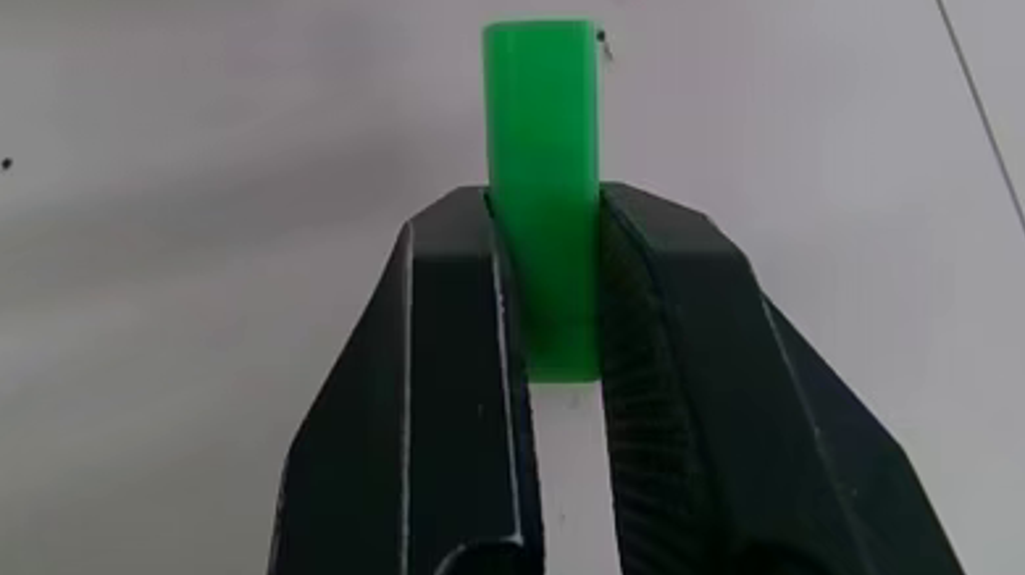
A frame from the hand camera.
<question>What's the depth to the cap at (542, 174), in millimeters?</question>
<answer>Looks like 94 mm.</answer>
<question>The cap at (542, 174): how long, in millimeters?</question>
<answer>About 33 mm.</answer>
